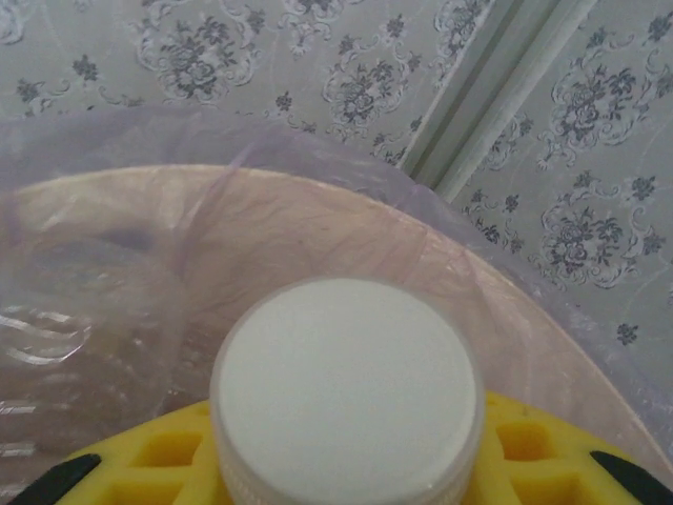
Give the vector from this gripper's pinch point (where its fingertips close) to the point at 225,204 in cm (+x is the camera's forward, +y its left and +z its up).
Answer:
(7.6, 4.7, 5.5)

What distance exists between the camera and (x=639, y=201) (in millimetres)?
235

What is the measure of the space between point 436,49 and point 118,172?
0.785ft

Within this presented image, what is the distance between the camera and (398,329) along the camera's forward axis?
0.228 ft

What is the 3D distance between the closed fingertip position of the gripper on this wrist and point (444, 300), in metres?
0.101

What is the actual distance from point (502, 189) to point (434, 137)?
0.069m

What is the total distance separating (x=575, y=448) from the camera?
6.5 cm

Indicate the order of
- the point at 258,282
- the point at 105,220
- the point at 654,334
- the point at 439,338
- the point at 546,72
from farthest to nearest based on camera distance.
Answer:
the point at 546,72, the point at 654,334, the point at 258,282, the point at 105,220, the point at 439,338

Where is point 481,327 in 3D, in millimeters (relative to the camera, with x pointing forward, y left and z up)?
(178, -62, -33)

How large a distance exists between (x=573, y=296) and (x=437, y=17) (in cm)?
20.6

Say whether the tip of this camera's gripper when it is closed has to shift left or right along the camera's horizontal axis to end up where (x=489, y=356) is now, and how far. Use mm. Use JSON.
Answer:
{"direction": "right", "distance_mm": 64}

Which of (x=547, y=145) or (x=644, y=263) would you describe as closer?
(x=644, y=263)

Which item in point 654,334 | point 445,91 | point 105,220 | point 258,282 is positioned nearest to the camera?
point 105,220

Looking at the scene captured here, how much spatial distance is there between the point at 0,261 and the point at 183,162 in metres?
0.065

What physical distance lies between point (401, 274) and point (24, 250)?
0.461ft

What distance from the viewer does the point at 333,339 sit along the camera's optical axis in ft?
0.223

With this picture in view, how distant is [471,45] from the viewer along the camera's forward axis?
0.294 meters

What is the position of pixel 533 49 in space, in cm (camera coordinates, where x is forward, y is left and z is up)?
(27.4, -13.2, 13.7)

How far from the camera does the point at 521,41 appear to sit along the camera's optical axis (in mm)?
275

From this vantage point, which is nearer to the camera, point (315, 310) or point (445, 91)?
point (315, 310)

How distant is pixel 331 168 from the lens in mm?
180

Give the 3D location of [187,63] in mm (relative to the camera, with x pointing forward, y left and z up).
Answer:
(238, 88, 111)

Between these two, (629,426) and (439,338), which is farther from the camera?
(629,426)

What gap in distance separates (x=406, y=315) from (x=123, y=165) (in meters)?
0.117

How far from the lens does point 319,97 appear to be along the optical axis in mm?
285

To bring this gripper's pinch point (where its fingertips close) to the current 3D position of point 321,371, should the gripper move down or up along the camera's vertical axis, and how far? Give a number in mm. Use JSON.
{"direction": "up", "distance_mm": 17}

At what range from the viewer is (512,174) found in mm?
307
